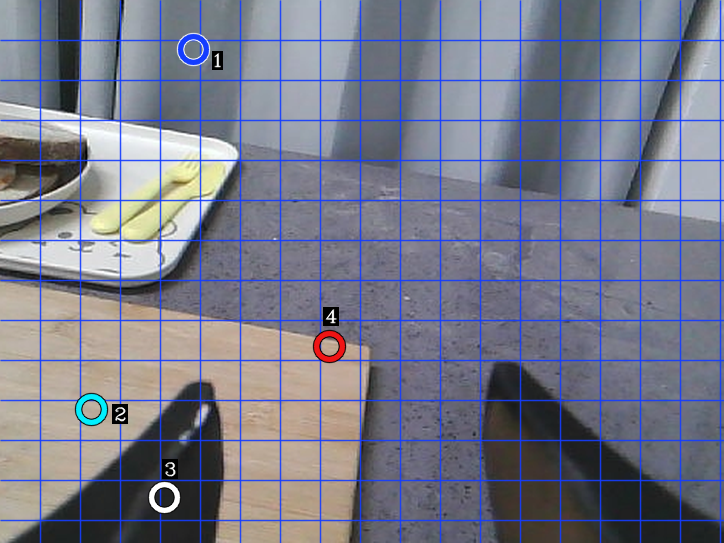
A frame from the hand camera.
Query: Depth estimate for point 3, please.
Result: 8.2 cm
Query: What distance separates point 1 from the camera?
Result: 74.3 cm
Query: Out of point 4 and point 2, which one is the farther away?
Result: point 4
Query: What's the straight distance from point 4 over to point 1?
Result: 42.6 cm
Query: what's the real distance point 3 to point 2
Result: 31.3 cm
